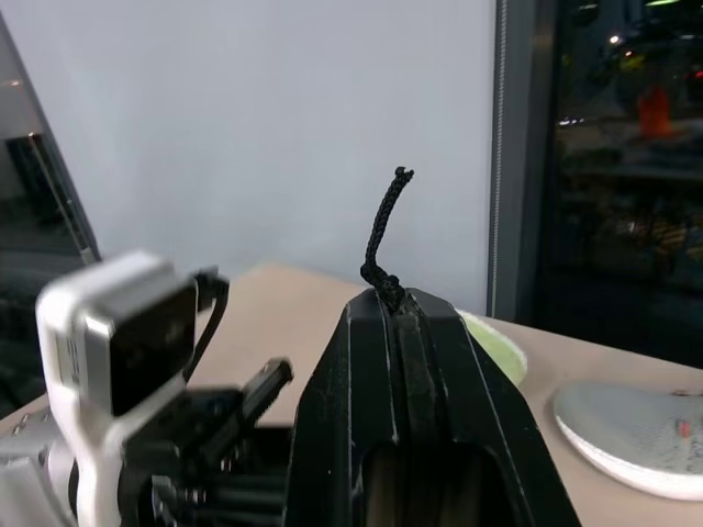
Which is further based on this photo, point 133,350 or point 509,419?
point 133,350

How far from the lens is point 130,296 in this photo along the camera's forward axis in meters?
0.14

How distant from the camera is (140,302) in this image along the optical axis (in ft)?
0.48

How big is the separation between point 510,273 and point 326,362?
684 mm

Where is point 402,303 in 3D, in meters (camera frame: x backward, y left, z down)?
(-0.085, -0.012, 0.008)

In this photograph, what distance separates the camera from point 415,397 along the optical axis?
0.06 metres

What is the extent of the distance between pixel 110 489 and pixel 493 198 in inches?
24.62

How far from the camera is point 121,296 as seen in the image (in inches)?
5.57

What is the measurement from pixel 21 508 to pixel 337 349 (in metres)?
0.18

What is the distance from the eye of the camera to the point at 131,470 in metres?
0.14

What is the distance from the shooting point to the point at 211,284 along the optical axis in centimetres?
18.5

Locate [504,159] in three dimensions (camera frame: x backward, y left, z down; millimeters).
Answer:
(-624, -235, -151)

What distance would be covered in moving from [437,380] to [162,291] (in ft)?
0.39

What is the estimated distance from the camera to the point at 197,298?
17.3 centimetres

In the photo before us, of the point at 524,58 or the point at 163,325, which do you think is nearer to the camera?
the point at 163,325

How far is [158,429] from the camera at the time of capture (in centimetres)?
15.2

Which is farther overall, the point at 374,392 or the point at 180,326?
the point at 180,326

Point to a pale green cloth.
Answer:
(494, 346)
